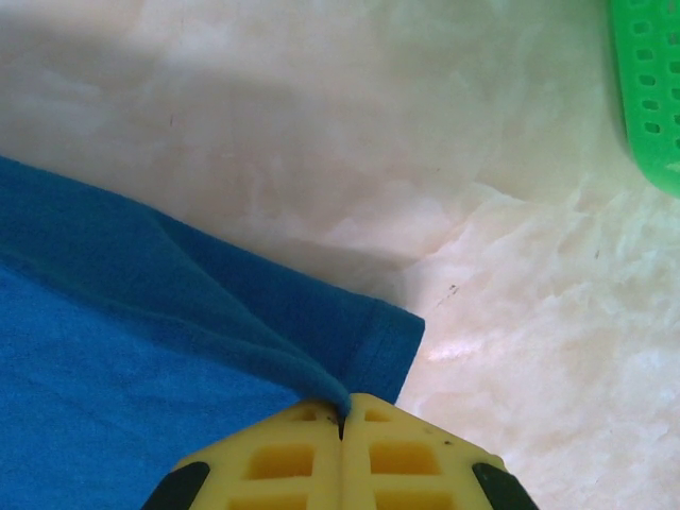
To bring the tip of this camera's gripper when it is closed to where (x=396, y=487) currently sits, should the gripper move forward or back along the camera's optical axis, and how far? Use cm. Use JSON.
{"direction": "back", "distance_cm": 3.5}

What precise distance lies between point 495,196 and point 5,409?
17.0 centimetres

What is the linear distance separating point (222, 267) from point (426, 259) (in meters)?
0.068

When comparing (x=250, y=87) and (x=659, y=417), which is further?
(x=659, y=417)

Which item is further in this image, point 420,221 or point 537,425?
point 537,425

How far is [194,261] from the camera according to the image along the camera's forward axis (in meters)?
0.122

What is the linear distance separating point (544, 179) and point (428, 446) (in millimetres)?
112

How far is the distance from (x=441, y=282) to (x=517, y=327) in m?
0.042

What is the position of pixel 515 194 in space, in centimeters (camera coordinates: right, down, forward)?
(6.1, -2.3, 14.5)

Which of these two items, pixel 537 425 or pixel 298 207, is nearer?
pixel 298 207

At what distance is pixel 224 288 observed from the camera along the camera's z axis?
0.125 metres

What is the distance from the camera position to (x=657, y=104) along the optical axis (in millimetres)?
120

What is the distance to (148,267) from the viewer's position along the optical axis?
0.380 feet

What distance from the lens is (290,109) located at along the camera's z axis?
119mm

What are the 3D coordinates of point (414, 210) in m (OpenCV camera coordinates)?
(0.025, -0.016, 0.138)

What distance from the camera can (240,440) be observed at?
71mm

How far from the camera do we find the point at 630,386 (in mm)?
191

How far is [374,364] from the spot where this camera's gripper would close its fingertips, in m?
0.046

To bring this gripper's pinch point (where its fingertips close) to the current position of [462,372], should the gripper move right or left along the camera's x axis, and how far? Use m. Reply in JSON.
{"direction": "right", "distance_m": 0.048}

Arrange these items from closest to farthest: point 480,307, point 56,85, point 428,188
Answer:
1. point 56,85
2. point 428,188
3. point 480,307

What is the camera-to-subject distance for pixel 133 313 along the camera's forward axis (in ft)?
0.386

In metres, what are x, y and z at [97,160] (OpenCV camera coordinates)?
(-0.065, -0.027, 0.112)

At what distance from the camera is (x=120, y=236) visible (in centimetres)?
11.3

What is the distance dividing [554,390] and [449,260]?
0.085 meters

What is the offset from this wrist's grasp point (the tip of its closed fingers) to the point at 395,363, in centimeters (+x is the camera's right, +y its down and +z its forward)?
(1.8, 0.0, 4.7)

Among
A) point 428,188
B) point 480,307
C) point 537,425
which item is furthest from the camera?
point 537,425

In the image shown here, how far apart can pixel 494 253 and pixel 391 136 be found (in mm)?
58
